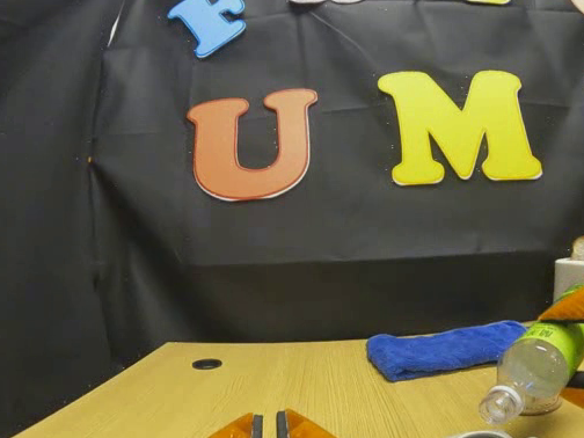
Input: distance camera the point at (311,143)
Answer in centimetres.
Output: 80.9 centimetres
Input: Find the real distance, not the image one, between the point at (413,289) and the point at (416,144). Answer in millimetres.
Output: 346 millimetres
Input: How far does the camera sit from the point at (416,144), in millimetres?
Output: 754 millimetres
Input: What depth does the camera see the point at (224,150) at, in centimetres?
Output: 84.4 centimetres
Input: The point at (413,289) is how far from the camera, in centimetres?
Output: 70.9 centimetres
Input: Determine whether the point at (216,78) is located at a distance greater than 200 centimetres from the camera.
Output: no
